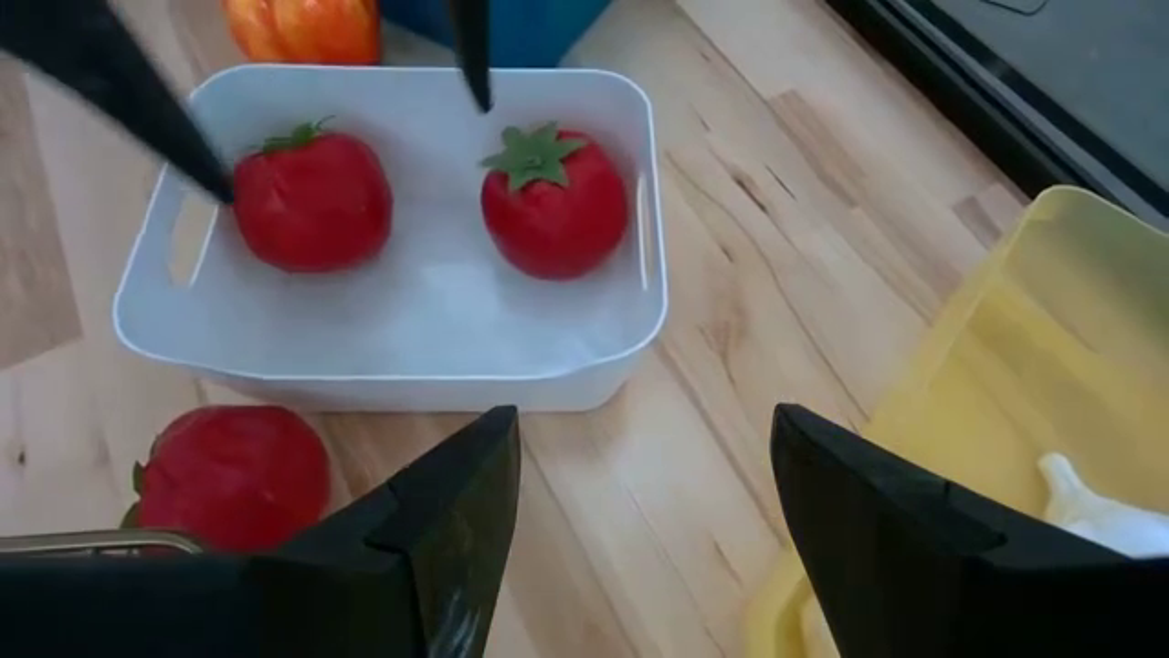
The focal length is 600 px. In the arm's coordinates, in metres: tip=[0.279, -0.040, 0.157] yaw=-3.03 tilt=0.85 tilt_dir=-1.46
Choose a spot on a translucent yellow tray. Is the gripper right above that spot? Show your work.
Translucent yellow tray: at (1036, 377)
Spot straight below the gripper: (608, 555)
Gap right in the picture ≈ 0.216 m
Gap up in the picture ≈ 0.084 m
Picture right, in the arm's axes = (cos(yaw), sin(yaw)) = (cos(-3.03), sin(-3.03)) = (-0.994, -0.111)
Picture up, in the arm's axes = (-sin(yaw), cos(yaw)) = (0.111, -0.994)
Move = gap right × picture right + gap up × picture up = 0.216 × (-0.994, -0.111) + 0.084 × (0.111, -0.994) = (-0.205, -0.107) m
Target = tip + move = (0.279, -0.040) + (-0.205, -0.107) = (0.074, -0.147) m
Distance to move = √((-0.205)² + (-0.107)²) = 0.231 m
Lined up (within 0.02 m)? 0.231 ≥ 0.02, so no
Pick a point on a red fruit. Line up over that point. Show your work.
Red fruit: at (232, 476)
Spot straight below the gripper: (608, 555)
Gap right in the picture ≈ -0.134 m
Gap up in the picture ≈ 0.016 m
Picture right, in the arm's axes = (cos(yaw), sin(yaw)) = (cos(-3.03), sin(-3.03)) = (-0.994, -0.111)
Picture up, in the arm's axes = (-sin(yaw), cos(yaw)) = (0.111, -0.994)
Move = gap right × picture right + gap up × picture up = -0.134 × (-0.994, -0.111) + 0.016 × (0.111, -0.994) = (0.135, -0.001) m
Target = tip + move = (0.279, -0.040) + (0.135, -0.001) = (0.414, -0.041) m
Distance to move = √(0.135² + (-0.001)²) = 0.135 m
Lined up to begin with (within 0.02 m)? 0.135 ≥ 0.02, so no
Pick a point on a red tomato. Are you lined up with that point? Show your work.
Red tomato: at (554, 201)
Spot straight below the gripper: (608, 555)
Gap right in the picture ≈ -0.025 m
Gap up in the picture ≈ 0.132 m
Picture right, in the arm's axes = (cos(yaw), sin(yaw)) = (cos(-3.03), sin(-3.03)) = (-0.994, -0.111)
Picture up, in the arm's axes = (-sin(yaw), cos(yaw)) = (0.111, -0.994)
Move = gap right × picture right + gap up × picture up = -0.025 × (-0.994, -0.111) + 0.132 × (0.111, -0.994) = (0.040, -0.128) m
Target = tip + move = (0.279, -0.040) + (0.040, -0.128) = (0.319, -0.168) m
Distance to move = √(0.040² + (-0.128)²) = 0.134 m
Lined up (within 0.02 m)? 0.134 ≥ 0.02, so no
